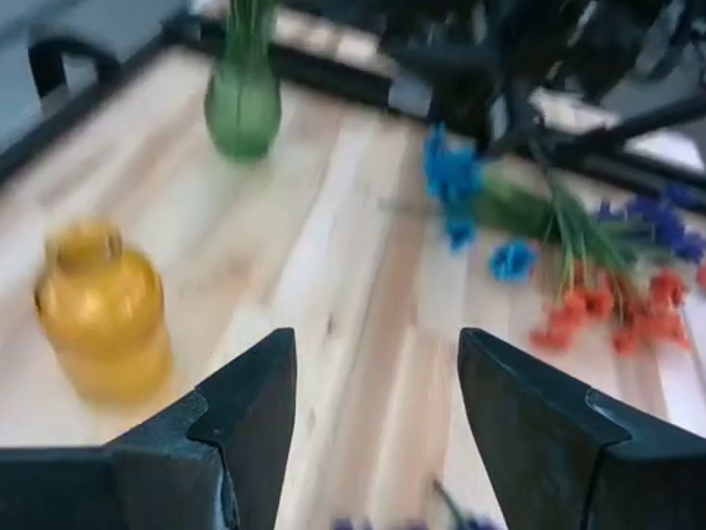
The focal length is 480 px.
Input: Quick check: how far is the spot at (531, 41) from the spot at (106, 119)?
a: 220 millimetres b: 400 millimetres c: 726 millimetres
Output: b
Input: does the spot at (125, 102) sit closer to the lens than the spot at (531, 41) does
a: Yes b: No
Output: b
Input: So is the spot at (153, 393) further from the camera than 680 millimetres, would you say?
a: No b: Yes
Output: a
